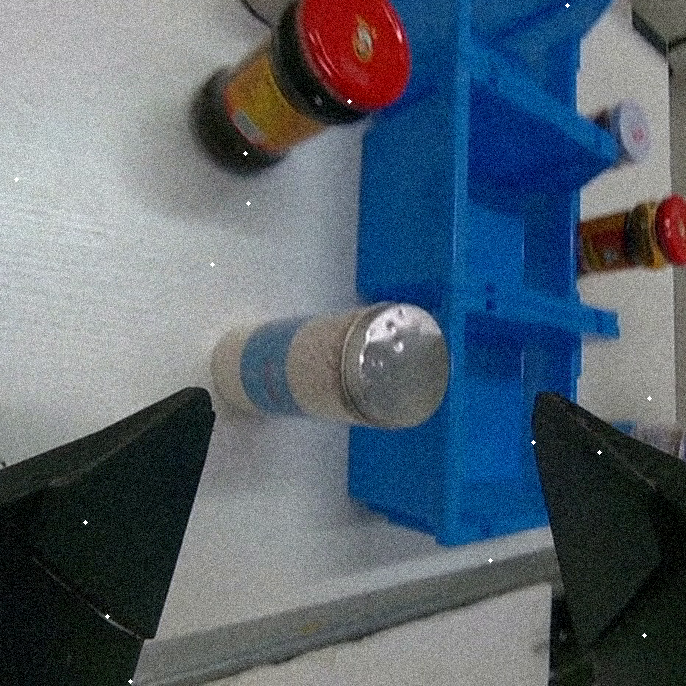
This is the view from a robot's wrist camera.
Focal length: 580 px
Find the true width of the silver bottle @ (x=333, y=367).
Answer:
It measures about 51 mm.
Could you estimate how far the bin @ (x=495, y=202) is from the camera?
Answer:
About 552 mm.
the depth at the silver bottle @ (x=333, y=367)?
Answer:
About 264 mm from the camera.
